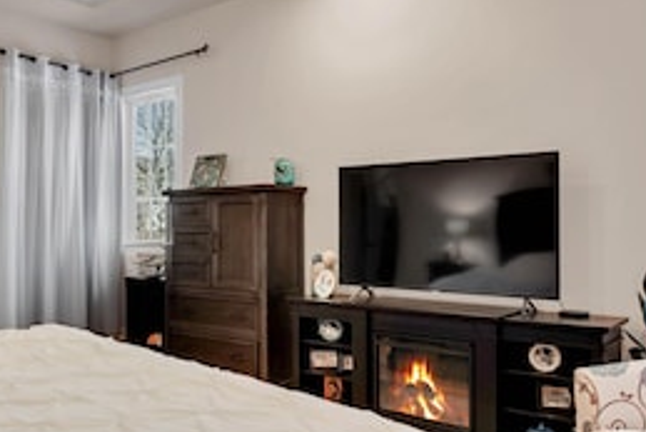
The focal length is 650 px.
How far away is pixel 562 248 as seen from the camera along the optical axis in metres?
3.45

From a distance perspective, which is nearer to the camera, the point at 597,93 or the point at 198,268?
the point at 597,93

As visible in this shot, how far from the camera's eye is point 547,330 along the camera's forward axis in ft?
10.1

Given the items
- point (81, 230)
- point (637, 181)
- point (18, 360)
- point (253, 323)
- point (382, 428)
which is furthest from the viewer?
point (81, 230)

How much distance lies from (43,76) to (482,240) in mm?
3418

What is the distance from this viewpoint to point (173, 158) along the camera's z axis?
502 cm

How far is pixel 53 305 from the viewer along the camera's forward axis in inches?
183

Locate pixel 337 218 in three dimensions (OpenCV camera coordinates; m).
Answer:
(0.06, 0.02, 4.07)

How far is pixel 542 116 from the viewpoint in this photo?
3513mm

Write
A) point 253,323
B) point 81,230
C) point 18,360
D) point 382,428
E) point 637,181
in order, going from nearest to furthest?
point 382,428, point 18,360, point 637,181, point 253,323, point 81,230

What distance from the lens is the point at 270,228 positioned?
4.05 metres

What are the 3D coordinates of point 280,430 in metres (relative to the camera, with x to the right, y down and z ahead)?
(-0.10, 0.47, 1.39)

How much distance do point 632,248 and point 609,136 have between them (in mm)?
545

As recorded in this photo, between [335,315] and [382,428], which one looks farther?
[335,315]

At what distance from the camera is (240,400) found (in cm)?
163

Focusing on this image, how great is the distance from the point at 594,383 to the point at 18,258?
376 cm

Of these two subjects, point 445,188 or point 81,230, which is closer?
point 445,188

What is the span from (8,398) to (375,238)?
8.13 feet

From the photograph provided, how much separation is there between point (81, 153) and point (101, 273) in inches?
38.4

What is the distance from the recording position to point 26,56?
15.4 feet

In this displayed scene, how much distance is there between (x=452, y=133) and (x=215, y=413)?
2.61 m

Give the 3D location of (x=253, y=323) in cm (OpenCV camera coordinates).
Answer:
(-47, 68, 403)

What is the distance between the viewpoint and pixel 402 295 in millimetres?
3841
